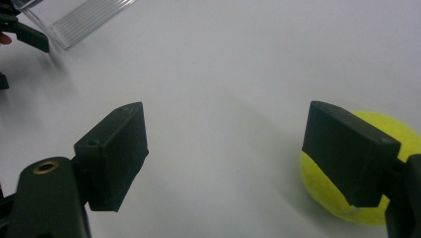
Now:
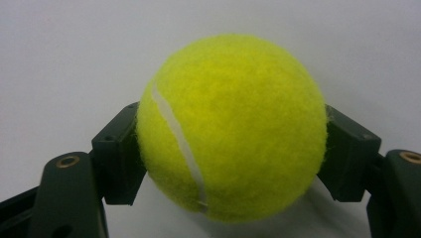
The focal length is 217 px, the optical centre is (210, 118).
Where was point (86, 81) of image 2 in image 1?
[224, 111]
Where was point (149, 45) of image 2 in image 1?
[272, 92]
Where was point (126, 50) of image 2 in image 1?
[254, 93]
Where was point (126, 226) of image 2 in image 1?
[256, 218]
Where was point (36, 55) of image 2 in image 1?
[185, 86]
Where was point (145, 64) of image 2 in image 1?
[269, 106]
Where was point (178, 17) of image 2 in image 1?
[294, 75]
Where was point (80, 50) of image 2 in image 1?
[218, 88]
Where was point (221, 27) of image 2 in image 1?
[330, 87]
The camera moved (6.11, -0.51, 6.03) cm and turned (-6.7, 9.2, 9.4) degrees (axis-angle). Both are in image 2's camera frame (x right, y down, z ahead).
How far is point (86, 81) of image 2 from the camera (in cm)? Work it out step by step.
Match in image 1: (224, 111)
Lens distortion: small
With the camera's turn undone = (224, 111) rotated by (6.7, -9.2, -9.4) degrees = (186, 86)
Parallax in x = 186 - 86 = 100 px
Pixels from centre = 186 - 210 = -24 px
Depth = (focal length * move right - pixels from centre * move ahead) / parallax = (217 * 6.11 - (-24) * 6.03) / 100 = (1325.87 - (-144.72)) / 100 = 1470.59 / 100 = 14.7 cm
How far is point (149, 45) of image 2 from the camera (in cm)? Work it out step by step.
Match in image 1: (272, 92)
Lens distortion: small
With the camera's turn undone = (272, 92) rotated by (6.7, -9.2, -9.4) degrees = (230, 60)
Parallax in x = 230 - 149 = 81 px
Pixels from centre = 230 - 210 = 20 px
Depth = (focal length * move right - pixels from centre * move ahead) / parallax = (217 * 6.11 - 20 * 6.03) / 81 = (1325.87 - 120.6) / 81 = 1205.27 / 81 = 14.9 cm
